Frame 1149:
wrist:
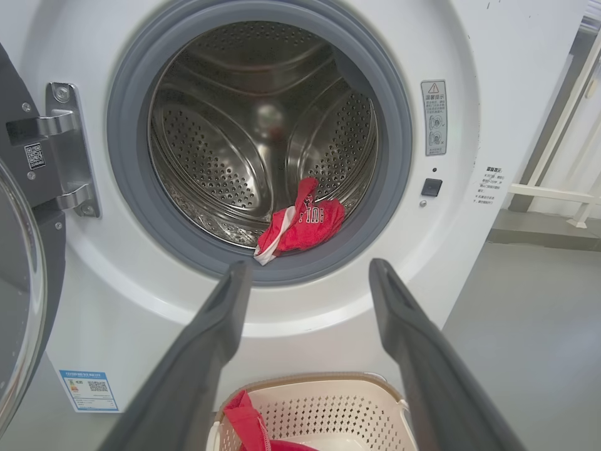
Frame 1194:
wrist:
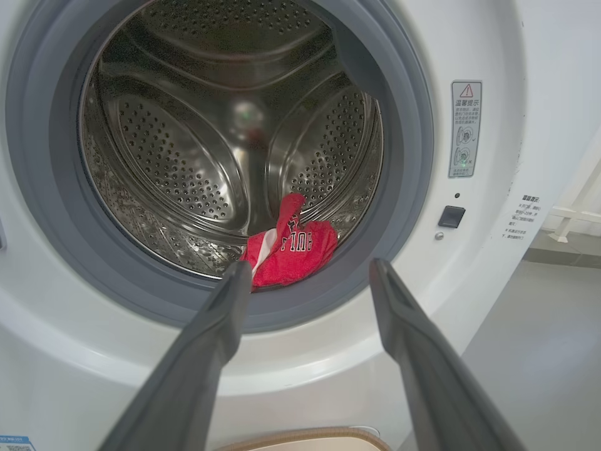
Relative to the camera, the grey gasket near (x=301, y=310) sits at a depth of 327 mm.
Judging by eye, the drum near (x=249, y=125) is 583 mm from the camera.
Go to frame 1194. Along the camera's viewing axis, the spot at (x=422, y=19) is 216 mm out.
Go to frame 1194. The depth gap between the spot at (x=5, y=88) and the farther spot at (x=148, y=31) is 288 mm.
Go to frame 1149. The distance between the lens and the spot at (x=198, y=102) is 658 mm.
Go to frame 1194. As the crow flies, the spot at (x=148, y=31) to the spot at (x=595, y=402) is 1278 mm.
